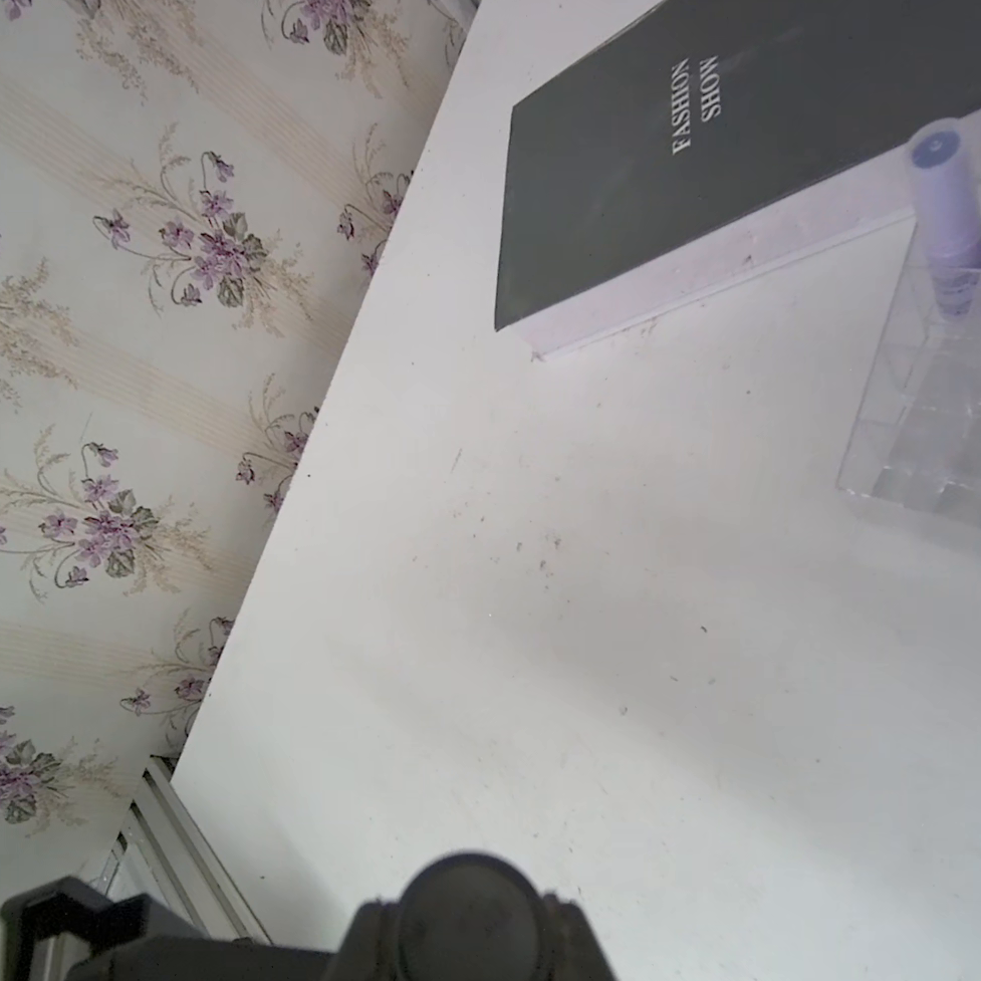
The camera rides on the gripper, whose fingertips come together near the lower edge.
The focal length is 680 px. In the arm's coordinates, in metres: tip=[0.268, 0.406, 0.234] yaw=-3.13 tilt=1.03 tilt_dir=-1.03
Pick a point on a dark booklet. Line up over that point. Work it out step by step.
Dark booklet: pixel (795, 61)
Going straight down, the gripper lands at: (851, 878)
Offset right in the image ~ 0.047 m (measured parallel to the ground, though from here the point appears left of the landing spot)
Offset up in the image ~ 0.334 m
Image right, in the arm's axes = (cos(yaw), sin(yaw)) = (cos(-3.13), sin(-3.13)) = (-1.000, -0.012)
Image up, in the arm's axes = (-sin(yaw), cos(yaw)) = (0.012, -1.000)
Move = offset right * image right + offset up * image up = 0.047 * (-1.000, -0.012) + 0.334 * (0.012, -1.000) = (-0.043, -0.335) m
New position = tip + move = (0.268, 0.406) + (-0.043, -0.335) = (0.225, 0.071) m
Distance to move = sqrt((-0.043)**2 + (-0.335)**2) = 0.338 m
Lined up before moving (within 0.02 m)? 0.338 >= 0.02, so no
